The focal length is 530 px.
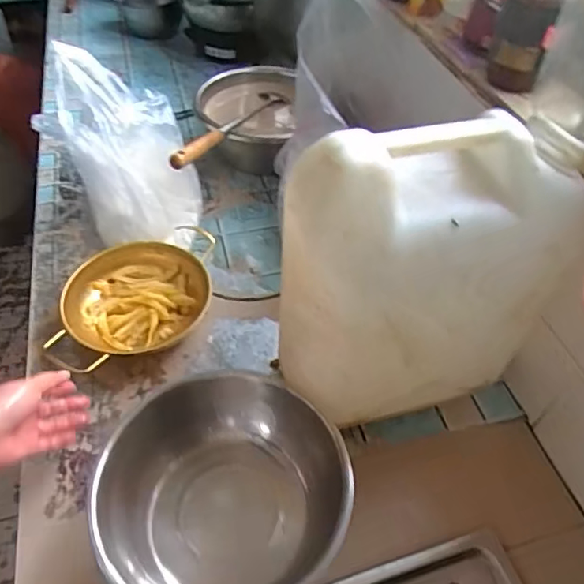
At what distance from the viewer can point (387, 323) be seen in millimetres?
432

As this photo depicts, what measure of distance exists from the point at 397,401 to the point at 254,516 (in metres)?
0.19

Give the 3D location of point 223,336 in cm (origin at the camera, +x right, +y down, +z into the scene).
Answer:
(-9.1, 6.0, 70.4)

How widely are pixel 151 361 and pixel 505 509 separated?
0.45 meters

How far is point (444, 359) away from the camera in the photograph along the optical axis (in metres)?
0.51

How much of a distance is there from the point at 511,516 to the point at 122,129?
0.66 metres

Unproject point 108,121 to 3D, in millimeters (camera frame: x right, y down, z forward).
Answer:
(-240, -223, 685)

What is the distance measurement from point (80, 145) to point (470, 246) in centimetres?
52.7

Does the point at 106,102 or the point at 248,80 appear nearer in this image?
the point at 106,102

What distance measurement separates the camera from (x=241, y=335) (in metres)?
0.70

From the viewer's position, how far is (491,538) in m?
0.53

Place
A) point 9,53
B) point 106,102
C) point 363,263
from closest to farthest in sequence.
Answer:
point 363,263 → point 106,102 → point 9,53

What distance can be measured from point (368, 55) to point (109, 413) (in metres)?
0.63

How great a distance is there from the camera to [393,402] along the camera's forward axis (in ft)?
1.82

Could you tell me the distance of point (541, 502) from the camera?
0.57m

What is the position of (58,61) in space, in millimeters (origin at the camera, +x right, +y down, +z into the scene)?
(-303, -299, 680)

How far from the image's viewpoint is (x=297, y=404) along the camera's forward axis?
0.53 metres

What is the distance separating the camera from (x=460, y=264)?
1.362ft

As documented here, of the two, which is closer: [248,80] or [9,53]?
[248,80]

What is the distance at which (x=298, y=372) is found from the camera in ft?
1.77

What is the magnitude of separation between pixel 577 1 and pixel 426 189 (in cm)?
26.2

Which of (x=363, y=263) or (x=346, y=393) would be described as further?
(x=346, y=393)

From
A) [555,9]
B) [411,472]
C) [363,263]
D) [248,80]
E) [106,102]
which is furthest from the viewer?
[248,80]
